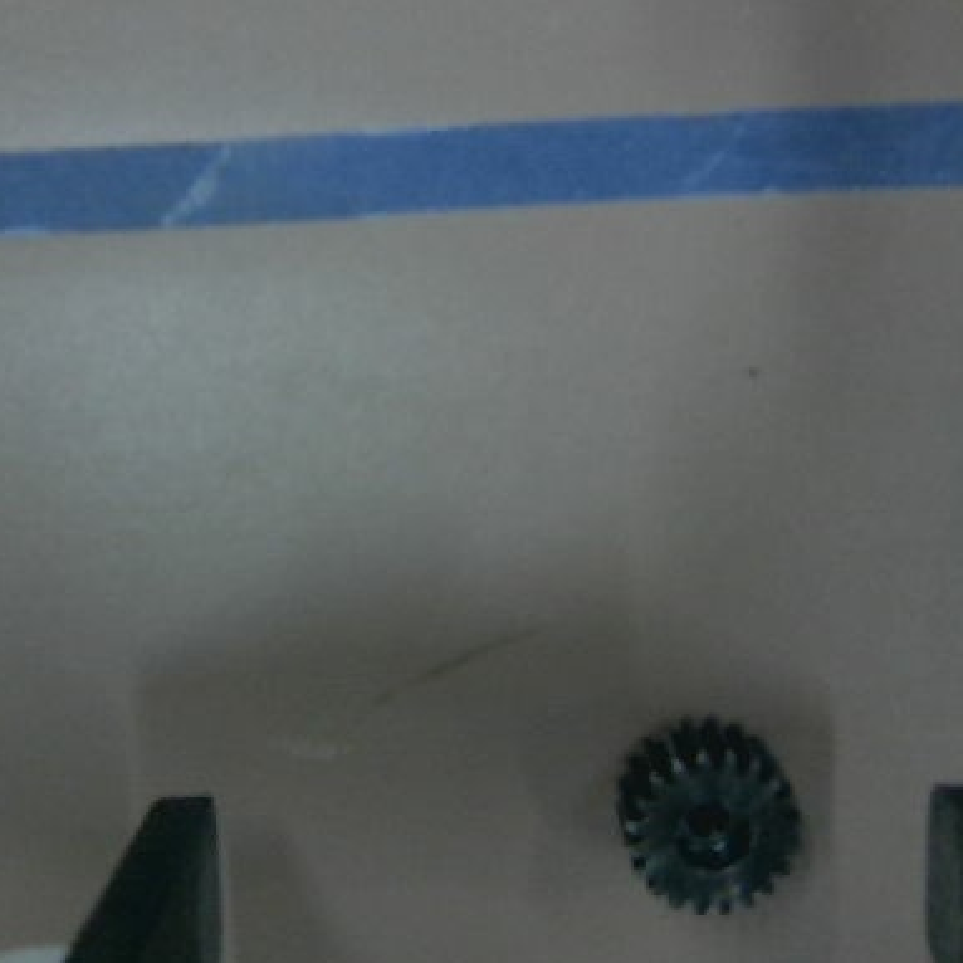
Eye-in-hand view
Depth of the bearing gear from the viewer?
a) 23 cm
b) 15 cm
b
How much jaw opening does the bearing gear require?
2 cm.
